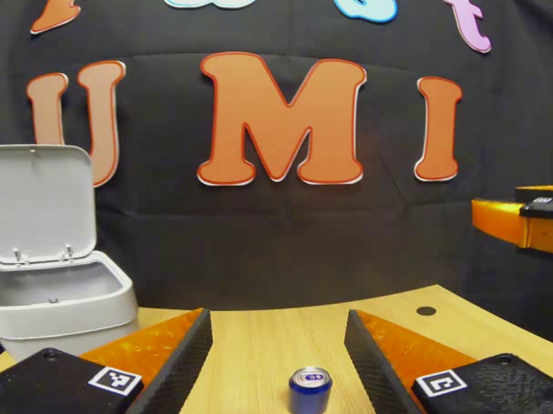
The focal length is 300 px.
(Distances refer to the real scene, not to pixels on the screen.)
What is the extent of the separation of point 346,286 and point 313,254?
0.17 metres

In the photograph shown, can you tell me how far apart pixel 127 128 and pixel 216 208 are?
303 millimetres

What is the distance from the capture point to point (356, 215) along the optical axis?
72.6 centimetres

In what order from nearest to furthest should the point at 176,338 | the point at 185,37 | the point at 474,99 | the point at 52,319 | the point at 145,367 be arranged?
the point at 145,367
the point at 176,338
the point at 52,319
the point at 185,37
the point at 474,99

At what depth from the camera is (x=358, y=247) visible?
75.9 cm

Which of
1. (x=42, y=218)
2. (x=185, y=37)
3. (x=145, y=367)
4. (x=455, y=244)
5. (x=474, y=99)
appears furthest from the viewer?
(x=455, y=244)

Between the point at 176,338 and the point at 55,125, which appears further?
the point at 55,125

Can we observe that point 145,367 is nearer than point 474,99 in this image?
Yes

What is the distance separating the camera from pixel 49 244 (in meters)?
0.40

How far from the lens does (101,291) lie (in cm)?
46.8

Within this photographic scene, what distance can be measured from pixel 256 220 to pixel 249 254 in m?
0.11

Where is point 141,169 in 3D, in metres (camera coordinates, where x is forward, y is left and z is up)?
(0.625, 0.315, 0.093)

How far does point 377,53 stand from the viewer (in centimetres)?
60.9

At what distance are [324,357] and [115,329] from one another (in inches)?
18.30

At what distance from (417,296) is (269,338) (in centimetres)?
48.2

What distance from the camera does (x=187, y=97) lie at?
58.5 cm

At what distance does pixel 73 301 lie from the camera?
0.26 metres

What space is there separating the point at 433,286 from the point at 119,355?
993 millimetres

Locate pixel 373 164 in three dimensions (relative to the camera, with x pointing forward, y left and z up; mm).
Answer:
(689, -243, 117)

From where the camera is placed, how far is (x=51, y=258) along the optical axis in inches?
15.79

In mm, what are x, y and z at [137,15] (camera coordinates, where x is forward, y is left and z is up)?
(528, 363, 541)

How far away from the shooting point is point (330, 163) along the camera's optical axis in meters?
0.66
